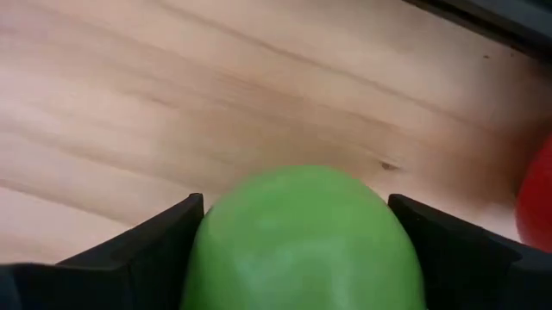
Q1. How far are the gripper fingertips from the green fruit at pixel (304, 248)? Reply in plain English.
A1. Distance from the fingertips to the green fruit at pixel (304, 248): 4.1 cm.

